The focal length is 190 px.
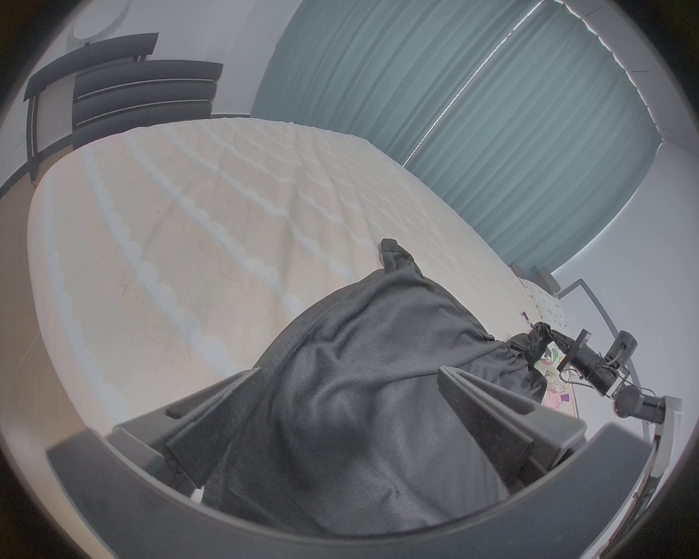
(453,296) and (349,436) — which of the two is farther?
(453,296)

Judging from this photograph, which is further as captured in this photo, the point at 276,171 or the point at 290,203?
the point at 276,171

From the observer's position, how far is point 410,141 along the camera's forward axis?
47.52 inches

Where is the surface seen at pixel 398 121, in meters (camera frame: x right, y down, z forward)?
(0.384, -1.205, 1.145)

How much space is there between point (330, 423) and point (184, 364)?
10.6cm

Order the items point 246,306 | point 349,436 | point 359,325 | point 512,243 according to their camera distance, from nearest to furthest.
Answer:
point 349,436
point 246,306
point 359,325
point 512,243

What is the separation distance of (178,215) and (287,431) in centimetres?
21.3

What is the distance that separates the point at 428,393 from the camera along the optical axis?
0.544 ft

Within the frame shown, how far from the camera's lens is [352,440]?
0.110m

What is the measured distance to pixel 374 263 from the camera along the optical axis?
0.251 m

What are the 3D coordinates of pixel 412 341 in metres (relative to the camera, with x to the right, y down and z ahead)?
(0.071, 0.069, 0.197)

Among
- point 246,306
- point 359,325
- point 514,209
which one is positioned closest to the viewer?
point 246,306

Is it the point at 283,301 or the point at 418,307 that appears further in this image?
the point at 418,307

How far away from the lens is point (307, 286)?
0.586 feet

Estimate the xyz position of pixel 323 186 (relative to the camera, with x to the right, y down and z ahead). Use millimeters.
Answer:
(-44, -166, 313)

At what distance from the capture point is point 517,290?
0.818 meters

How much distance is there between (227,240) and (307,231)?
9.3 centimetres

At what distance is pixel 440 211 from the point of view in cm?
75.5

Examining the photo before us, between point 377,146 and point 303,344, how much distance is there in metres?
1.652

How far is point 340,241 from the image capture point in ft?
0.800

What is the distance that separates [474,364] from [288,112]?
7.067 feet

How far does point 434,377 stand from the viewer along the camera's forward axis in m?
0.182

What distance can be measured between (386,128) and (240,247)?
5.263ft
